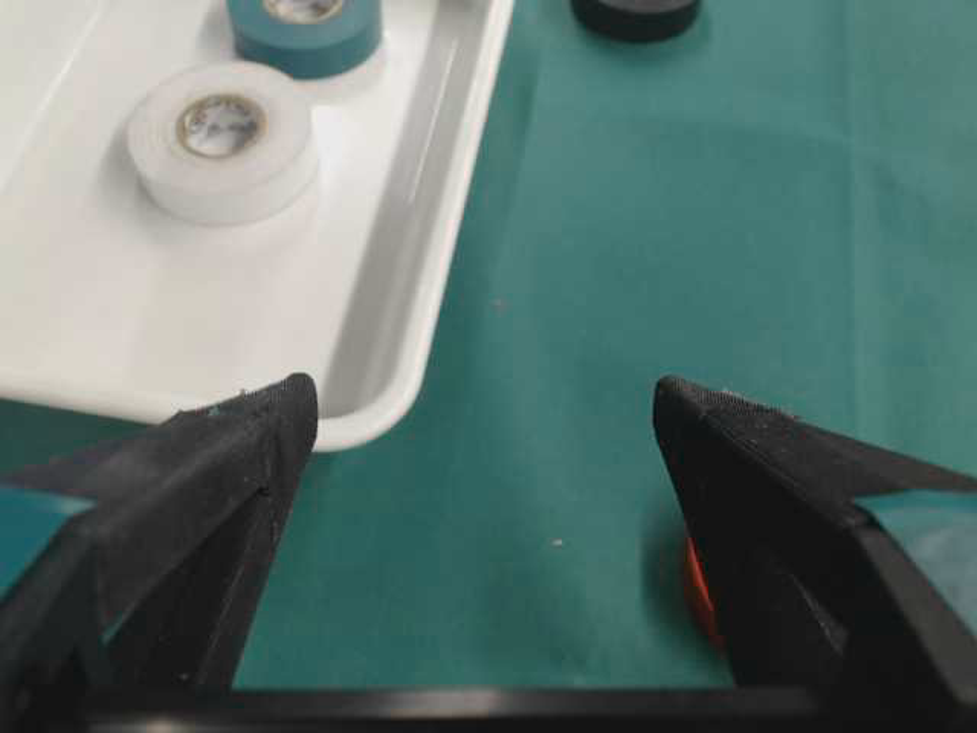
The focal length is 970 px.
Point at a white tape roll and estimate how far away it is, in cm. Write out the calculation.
Position in the image: (222, 151)
Opposite edges: (134, 159), (310, 130)
Size in the image = √((310 − 134)² + (159 − 130)²) = 178 px
Actual size ≈ 7.2 cm
Distance from the camera = focal length × actual size ÷ size in the image = 970 × 7.2 ÷ 178 = 39.2 cm
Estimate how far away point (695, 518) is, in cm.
14.6
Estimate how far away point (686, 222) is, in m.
0.413
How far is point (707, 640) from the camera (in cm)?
32.1
